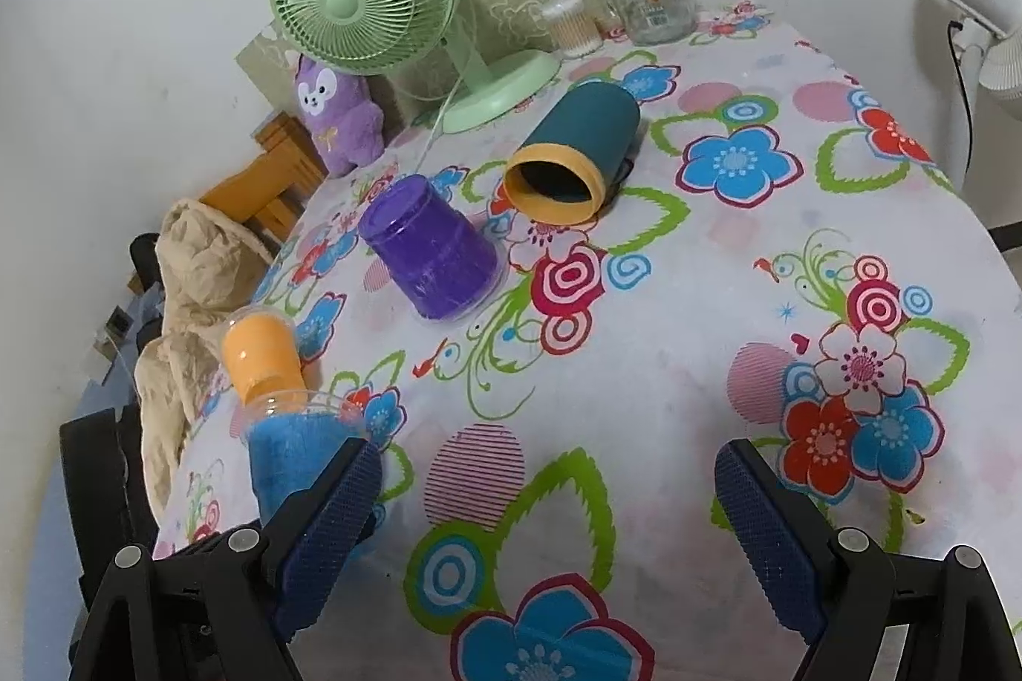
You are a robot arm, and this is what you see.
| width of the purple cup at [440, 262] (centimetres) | 5.9 |
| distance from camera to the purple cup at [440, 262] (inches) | 10.3 |
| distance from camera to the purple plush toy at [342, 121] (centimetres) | 57.1 |
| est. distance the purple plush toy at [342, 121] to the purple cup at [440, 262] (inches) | 18.3 |
